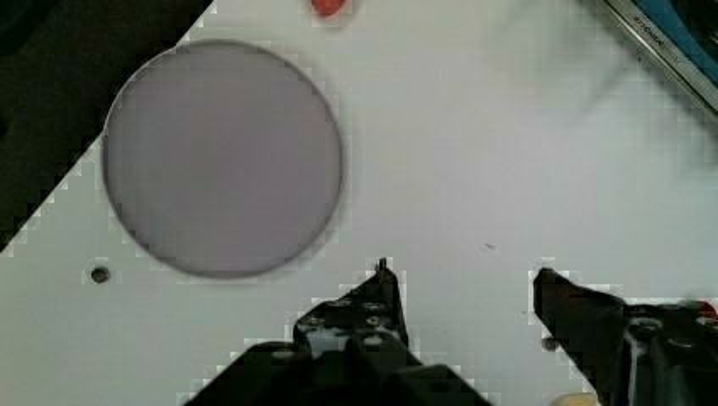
> Where in the image do you see a white table, and how far from the camera (in cm)? Don't guess: give "absent" if it isn't shown.
(x=473, y=127), 53.6 cm
> In this image, which is closer: point (x=110, y=266) or point (x=280, y=347)?
point (x=280, y=347)
> Please report the distance between the lens and point (x=595, y=70). Use cm. Digits only.
53.8
